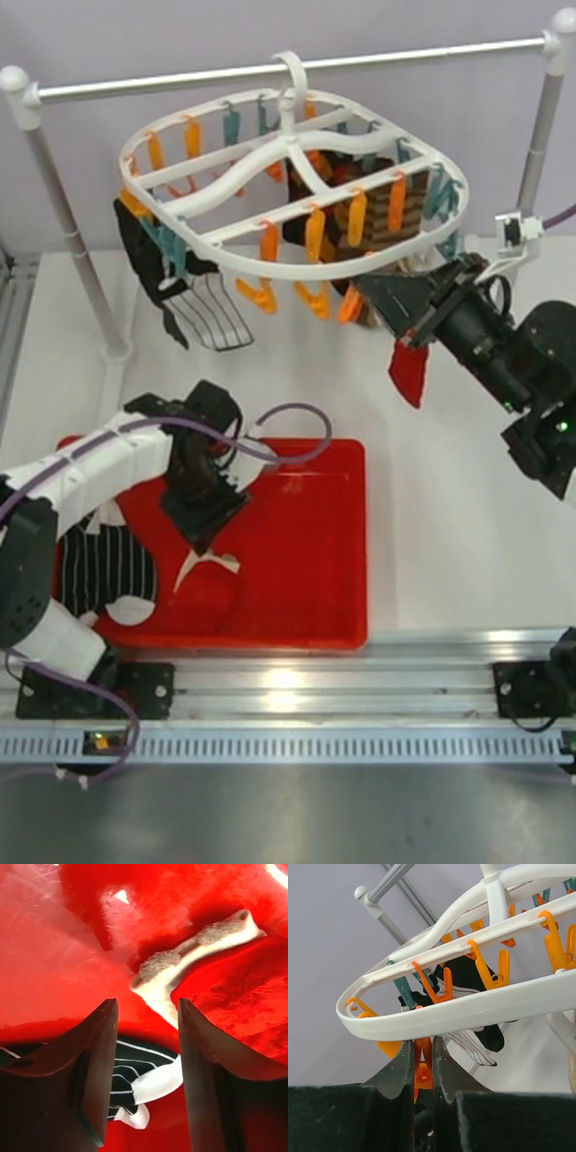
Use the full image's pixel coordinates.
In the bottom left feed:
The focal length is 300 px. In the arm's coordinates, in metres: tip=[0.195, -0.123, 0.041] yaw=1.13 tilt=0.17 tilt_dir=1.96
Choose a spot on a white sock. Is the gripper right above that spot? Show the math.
White sock: pixel (191, 947)
Where the gripper would land: (143, 983)
Gap right in the image ≈ 0.025 m
Gap up in the image ≈ 0.017 m
Image right, in the arm's axes = (cos(yaw), sin(yaw)) = (cos(1.13), sin(1.13)) = (0.427, 0.904)
Image up, in the arm's axes = (-sin(yaw), cos(yaw)) = (-0.904, 0.427)
Move = gap right × image right + gap up × image up = 0.025 × (0.427, 0.904) + 0.017 × (-0.904, 0.427) = (-0.005, 0.030) m
Goal = tip + move = (0.195, -0.123) + (-0.005, 0.030) = (0.190, -0.093) m
Distance to move = √((-0.005)² + 0.030²) = 0.030 m
Lined up (within 0.02 m)? 0.030 ≥ 0.02, so no
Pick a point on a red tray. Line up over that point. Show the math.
Red tray: pixel (9, 936)
Where the gripper would land: (143, 983)
Gap right in the image ≈ -0.062 m
Gap up in the image ≈ 0.031 m
Image right, in the arm's axes = (cos(yaw), sin(yaw)) = (cos(1.13), sin(1.13)) = (0.427, 0.904)
Image up, in the arm's axes = (-sin(yaw), cos(yaw)) = (-0.904, 0.427)
Move = gap right × image right + gap up × image up = -0.062 × (0.427, 0.904) + 0.031 × (-0.904, 0.427) = (-0.054, -0.043) m
Goal = tip + move = (0.195, -0.123) + (-0.054, -0.043) = (0.141, -0.166) m
Distance to move = √((-0.054)² + (-0.043)²) = 0.069 m
Lined up already (within 0.02 m)? 0.069 ≥ 0.02, so no
